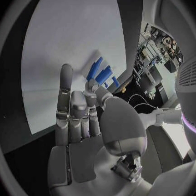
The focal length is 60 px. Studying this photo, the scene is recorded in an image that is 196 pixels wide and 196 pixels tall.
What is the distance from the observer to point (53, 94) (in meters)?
0.12

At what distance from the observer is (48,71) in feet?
0.25

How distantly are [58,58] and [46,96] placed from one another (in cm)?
7.9

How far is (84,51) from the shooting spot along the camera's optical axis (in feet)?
0.31

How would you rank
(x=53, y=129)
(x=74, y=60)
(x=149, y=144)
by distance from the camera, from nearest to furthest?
(x=74, y=60) < (x=53, y=129) < (x=149, y=144)

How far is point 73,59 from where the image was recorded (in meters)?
0.09

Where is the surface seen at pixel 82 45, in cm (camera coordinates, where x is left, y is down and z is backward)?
(2.5, -6.8, -8.3)

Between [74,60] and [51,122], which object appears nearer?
[74,60]

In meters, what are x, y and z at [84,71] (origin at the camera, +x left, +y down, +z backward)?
(0.033, -0.050, -0.135)

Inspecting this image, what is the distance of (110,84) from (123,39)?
0.25 metres

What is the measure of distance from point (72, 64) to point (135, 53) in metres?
0.29

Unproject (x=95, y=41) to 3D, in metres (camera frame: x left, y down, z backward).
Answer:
(0.005, -0.079, -0.090)

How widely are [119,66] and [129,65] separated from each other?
0.468ft

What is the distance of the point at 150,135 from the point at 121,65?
116.64 inches

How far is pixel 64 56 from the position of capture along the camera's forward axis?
0.255 feet

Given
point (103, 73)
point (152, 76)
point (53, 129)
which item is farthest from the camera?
point (152, 76)

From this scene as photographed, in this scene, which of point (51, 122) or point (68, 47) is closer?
point (68, 47)

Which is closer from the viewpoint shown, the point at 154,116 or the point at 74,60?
the point at 74,60

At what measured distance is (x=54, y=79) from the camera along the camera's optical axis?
9.6 centimetres

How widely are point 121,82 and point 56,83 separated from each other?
589mm

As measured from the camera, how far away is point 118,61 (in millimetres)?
197

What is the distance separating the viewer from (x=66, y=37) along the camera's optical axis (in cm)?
5.9

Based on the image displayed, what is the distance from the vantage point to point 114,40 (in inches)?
4.29
